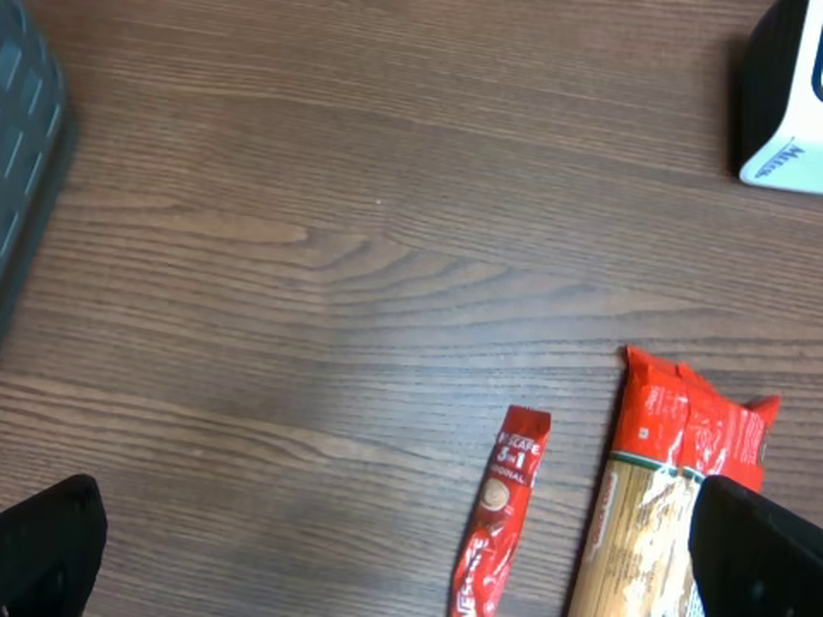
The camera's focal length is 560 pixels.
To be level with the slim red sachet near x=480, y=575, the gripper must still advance 0.139m.
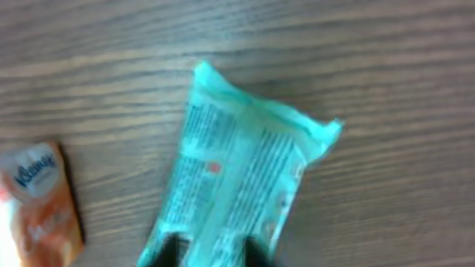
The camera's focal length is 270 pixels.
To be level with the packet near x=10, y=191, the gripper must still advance 0.029m.
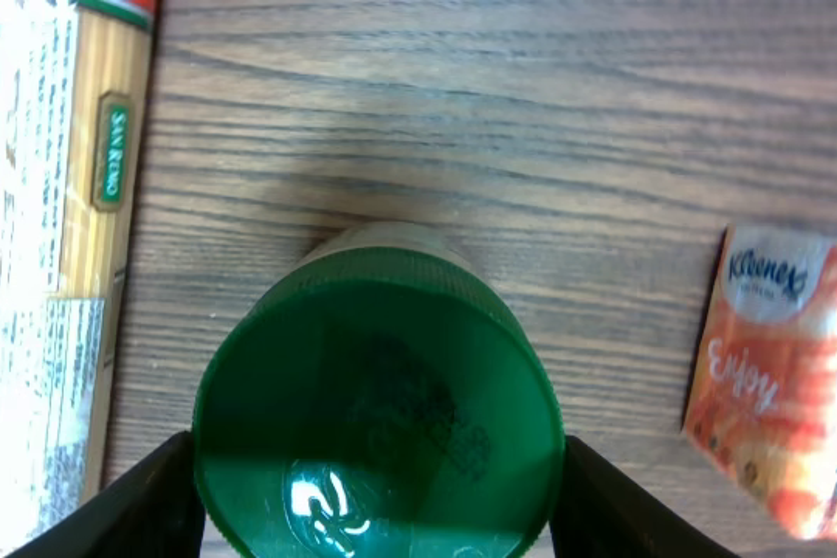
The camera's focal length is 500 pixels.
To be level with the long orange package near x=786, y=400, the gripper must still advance 0.032m.
